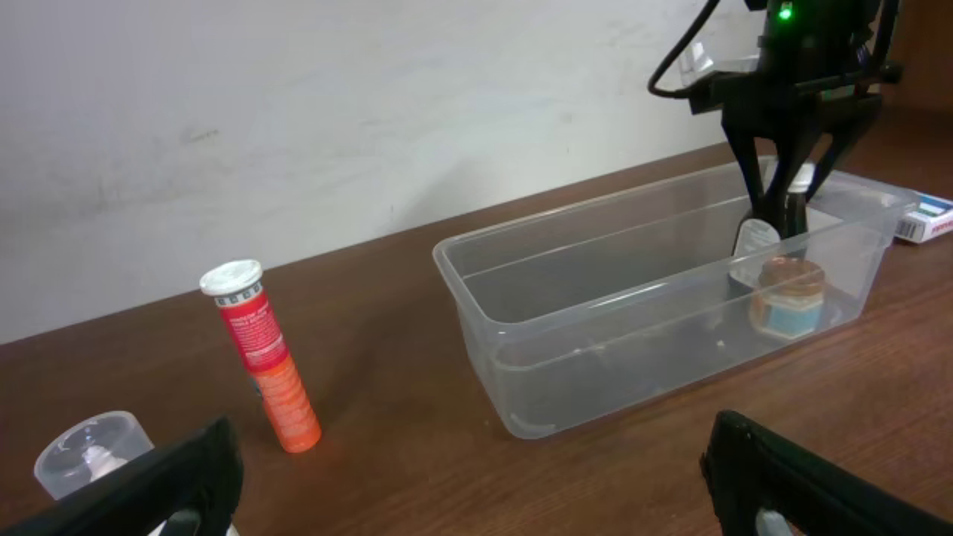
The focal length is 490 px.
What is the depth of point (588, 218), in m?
0.391
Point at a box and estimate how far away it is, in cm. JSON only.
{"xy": [603, 307], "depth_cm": 27.3}
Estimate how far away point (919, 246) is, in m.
0.445
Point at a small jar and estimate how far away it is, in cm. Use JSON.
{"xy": [789, 297], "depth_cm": 33.3}
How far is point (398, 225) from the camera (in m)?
0.663
